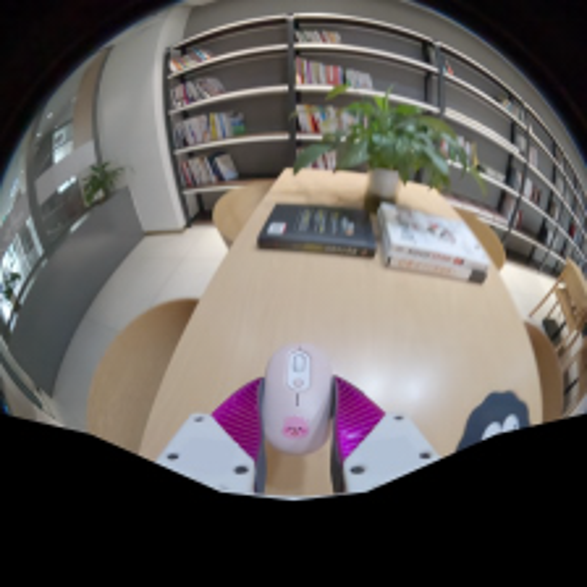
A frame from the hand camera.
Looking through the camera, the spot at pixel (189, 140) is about 1.56 meters away.
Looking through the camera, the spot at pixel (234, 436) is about 0.09 meters away.
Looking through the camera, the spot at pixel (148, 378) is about 0.39 meters away.
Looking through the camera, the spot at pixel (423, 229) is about 0.46 meters away.
